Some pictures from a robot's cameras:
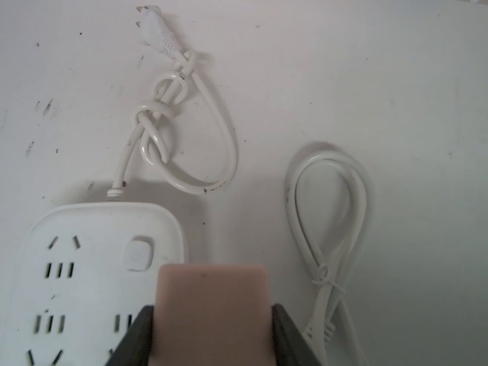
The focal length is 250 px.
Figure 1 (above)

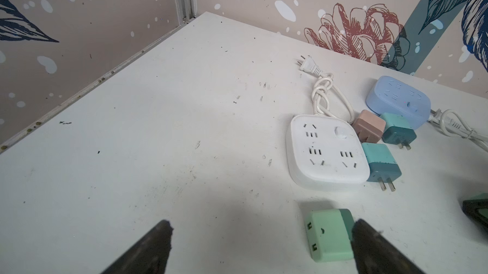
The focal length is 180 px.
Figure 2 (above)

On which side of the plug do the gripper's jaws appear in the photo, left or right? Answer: Left.
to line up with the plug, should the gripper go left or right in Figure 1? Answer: Left.
